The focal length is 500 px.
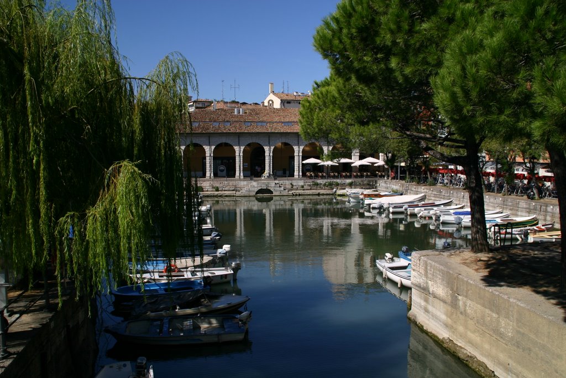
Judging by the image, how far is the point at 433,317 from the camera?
10969 millimetres

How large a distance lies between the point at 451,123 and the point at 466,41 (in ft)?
4.20

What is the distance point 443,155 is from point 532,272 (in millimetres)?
4012

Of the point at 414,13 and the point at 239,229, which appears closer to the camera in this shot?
the point at 414,13

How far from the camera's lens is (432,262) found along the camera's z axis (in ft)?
36.3

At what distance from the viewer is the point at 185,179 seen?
10.0m

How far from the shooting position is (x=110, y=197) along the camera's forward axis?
7129 mm

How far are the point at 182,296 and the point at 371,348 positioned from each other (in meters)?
4.86

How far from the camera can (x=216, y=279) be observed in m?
15.2

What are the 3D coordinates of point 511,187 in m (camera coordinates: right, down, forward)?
(13.38, -0.06, 29.22)

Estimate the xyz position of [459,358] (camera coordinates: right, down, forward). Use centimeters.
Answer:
(344, 332, 976)

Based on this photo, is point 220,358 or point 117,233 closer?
point 117,233

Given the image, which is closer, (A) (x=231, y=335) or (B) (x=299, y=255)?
(A) (x=231, y=335)

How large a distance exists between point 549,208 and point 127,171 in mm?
21591

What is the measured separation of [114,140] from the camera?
27.9 ft

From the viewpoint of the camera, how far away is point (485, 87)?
7316 millimetres

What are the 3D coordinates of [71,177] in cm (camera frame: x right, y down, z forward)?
(-339, -19, 801)

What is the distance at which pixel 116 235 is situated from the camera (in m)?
7.18

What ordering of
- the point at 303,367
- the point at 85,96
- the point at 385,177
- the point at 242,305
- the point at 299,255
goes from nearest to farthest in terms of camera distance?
the point at 85,96, the point at 303,367, the point at 242,305, the point at 299,255, the point at 385,177

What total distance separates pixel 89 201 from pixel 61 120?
1351 millimetres

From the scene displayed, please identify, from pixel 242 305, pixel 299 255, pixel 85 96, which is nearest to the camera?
pixel 85 96

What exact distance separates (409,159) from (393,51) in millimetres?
30963

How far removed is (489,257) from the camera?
11.6 metres
